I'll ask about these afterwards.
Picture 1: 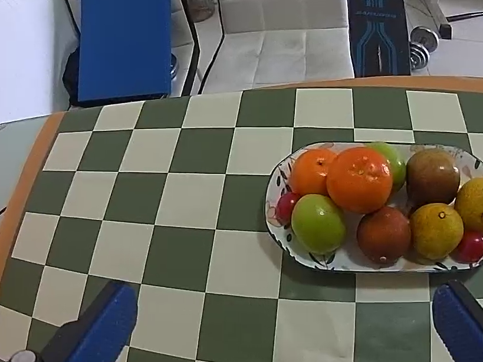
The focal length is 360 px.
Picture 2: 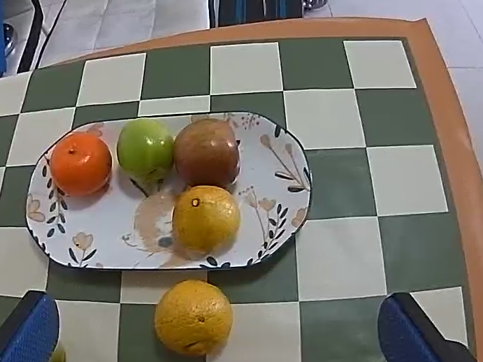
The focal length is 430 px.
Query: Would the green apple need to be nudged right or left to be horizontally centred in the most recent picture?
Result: right
